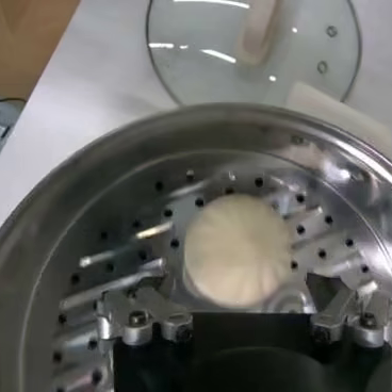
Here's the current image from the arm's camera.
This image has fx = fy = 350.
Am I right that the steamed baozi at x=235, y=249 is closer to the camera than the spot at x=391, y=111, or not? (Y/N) Y
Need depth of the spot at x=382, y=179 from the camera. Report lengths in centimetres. 21.1 centimetres
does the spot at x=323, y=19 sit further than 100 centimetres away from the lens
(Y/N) N
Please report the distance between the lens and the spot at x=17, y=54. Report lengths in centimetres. 115.2 centimetres
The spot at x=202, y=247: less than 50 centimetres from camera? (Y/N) Y
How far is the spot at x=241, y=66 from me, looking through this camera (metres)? 0.446 metres
